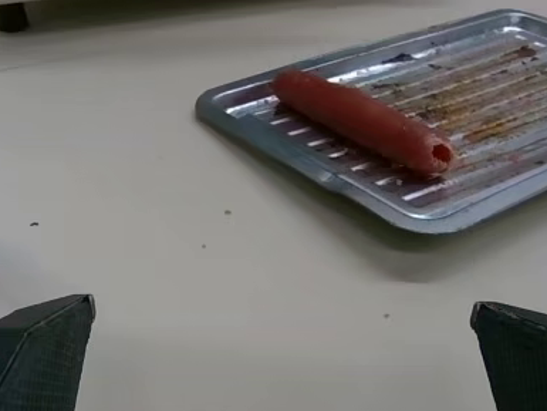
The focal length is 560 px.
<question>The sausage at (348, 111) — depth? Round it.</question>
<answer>Roughly 21 cm</answer>
